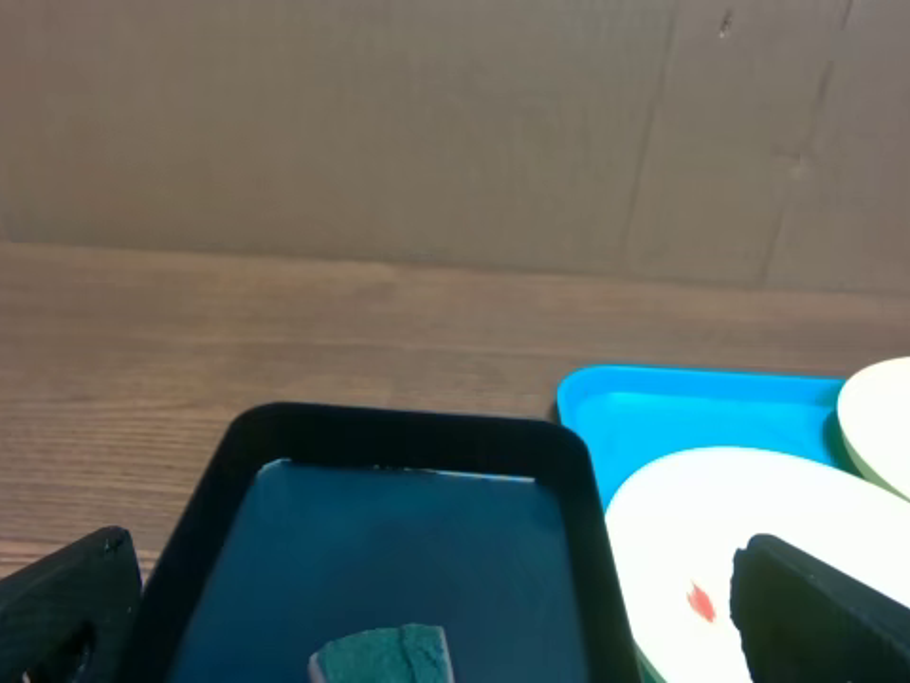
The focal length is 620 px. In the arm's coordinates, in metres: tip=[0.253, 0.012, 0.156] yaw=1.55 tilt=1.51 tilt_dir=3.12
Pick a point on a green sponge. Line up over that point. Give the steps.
Green sponge: at (383, 655)
Spot straight below the gripper: below the image
Error right in the image ≈ -0.010 m
Error up in the image ≈ 0.072 m
Image right, in the arm's axes = (cos(yaw), sin(yaw)) = (cos(1.55), sin(1.55)) = (0.021, 1.000)
Image up, in the arm's axes = (-sin(yaw), cos(yaw)) = (-1.000, 0.021)
Move = error right * image right + error up * image up = -0.010 * (0.021, 1.000) + 0.072 * (-1.000, 0.021) = (-0.072, -0.008) m
New position = tip + move = (0.253, 0.012) + (-0.072, -0.008) = (0.181, 0.004) m
Distance to move = sqrt((-0.072)^2 + (-0.008)^2) = 0.072 m
Lined up before the move (within 0.02 m)? 0.072 >= 0.02, so no
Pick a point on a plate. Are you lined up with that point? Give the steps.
Plate: at (711, 496)
Spot straight below the gripper: below the image
Error right in the image ≈ 0.155 m
Error up in the image ≈ 0.178 m
Image right, in the arm's axes = (cos(yaw), sin(yaw)) = (cos(1.55), sin(1.55)) = (0.021, 1.000)
Image up, in the arm's axes = (-sin(yaw), cos(yaw)) = (-1.000, 0.021)
Move = error right * image right + error up * image up = 0.155 * (0.021, 1.000) + 0.178 * (-1.000, 0.021) = (-0.175, 0.159) m
New position = tip + move = (0.253, 0.012) + (-0.175, 0.159) = (0.078, 0.171) m
Distance to move = sqrt((-0.175)^2 + 0.159^2) = 0.236 m
Lined up (within 0.02 m)? 0.236 >= 0.02, so no
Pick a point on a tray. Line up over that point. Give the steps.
Tray: at (645, 410)
Spot straight below the gripper: below the image
Error right in the image ≈ 0.149 m
Error up in the image ≈ 0.272 m
Image right, in the arm's axes = (cos(yaw), sin(yaw)) = (cos(1.55), sin(1.55)) = (0.021, 1.000)
Image up, in the arm's axes = (-sin(yaw), cos(yaw)) = (-1.000, 0.021)
Move = error right * image right + error up * image up = 0.149 * (0.021, 1.000) + 0.272 * (-1.000, 0.021) = (-0.269, 0.155) m
New position = tip + move = (0.253, 0.012) + (-0.269, 0.155) = (-0.016, 0.167) m
Distance to move = sqrt((-0.269)^2 + 0.155^2) = 0.310 m
Lined up before the move (within 0.02 m)? 0.310 >= 0.02, so no
